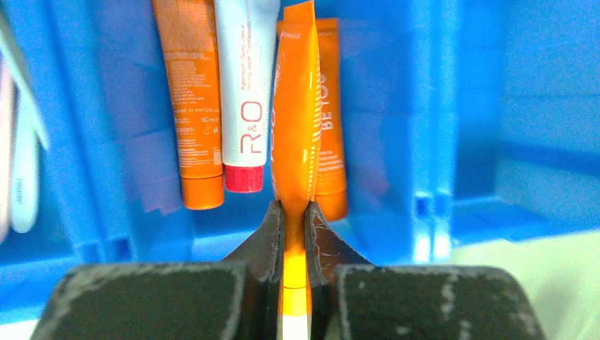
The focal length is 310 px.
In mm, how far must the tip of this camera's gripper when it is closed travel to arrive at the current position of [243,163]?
77

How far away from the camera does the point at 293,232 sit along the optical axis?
0.13 meters

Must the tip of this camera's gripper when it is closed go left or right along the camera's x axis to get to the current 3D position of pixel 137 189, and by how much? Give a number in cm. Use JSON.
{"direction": "left", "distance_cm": 7.5}

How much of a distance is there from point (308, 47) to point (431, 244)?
11.6cm

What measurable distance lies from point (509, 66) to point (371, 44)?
16.1 centimetres

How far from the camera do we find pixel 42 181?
215 mm

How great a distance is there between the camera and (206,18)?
0.20 metres

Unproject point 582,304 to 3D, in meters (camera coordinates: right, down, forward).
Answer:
(0.328, 0.156, 0.353)

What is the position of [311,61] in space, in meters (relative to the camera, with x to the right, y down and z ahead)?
(0.004, -0.041, 0.114)

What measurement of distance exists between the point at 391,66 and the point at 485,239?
0.533 feet

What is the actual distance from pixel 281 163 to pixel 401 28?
8.7cm

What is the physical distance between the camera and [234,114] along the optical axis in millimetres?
204

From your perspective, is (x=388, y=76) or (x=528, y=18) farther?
(x=528, y=18)

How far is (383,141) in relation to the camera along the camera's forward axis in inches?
6.95

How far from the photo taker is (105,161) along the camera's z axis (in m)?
0.12

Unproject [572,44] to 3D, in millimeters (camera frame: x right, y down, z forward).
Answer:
(187, -87, 210)

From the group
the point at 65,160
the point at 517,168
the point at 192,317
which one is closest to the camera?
the point at 192,317

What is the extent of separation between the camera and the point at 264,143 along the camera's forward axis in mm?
215

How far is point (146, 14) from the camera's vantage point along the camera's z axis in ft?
0.61

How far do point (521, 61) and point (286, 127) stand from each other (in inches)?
9.29

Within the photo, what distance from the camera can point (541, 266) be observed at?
13.00 inches

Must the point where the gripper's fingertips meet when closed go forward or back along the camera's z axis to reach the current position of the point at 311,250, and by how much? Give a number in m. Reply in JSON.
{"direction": "back", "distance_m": 0.063}

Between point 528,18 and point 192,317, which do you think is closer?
point 192,317

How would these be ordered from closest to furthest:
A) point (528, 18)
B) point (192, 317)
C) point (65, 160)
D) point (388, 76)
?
point (192, 317) → point (65, 160) → point (388, 76) → point (528, 18)

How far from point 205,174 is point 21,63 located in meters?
0.13

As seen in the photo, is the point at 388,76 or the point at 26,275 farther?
the point at 26,275

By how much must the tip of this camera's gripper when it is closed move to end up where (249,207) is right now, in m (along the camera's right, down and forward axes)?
(-0.041, 0.011, 0.098)
